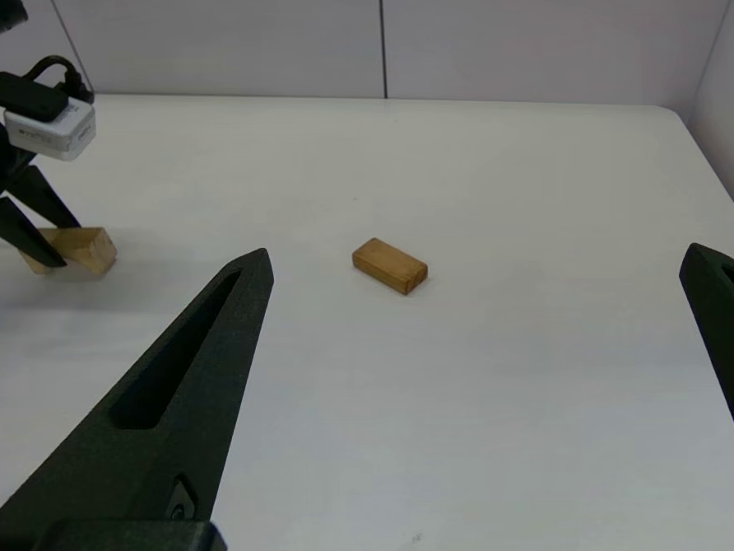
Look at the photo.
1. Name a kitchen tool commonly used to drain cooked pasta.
A colander
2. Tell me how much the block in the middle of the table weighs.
Can't tell from the photo.
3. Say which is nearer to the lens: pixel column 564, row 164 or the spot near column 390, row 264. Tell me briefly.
The nearer one is the spot near column 390, row 264.
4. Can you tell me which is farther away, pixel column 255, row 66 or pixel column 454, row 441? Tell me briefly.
I'd go with pixel column 255, row 66.
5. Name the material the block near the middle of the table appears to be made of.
Wood
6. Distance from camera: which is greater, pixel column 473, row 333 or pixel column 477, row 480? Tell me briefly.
It's pixel column 473, row 333.
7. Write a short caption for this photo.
Robot grippers and blocks on a white table
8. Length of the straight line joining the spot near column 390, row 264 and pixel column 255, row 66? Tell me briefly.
I get 388 millimeters.
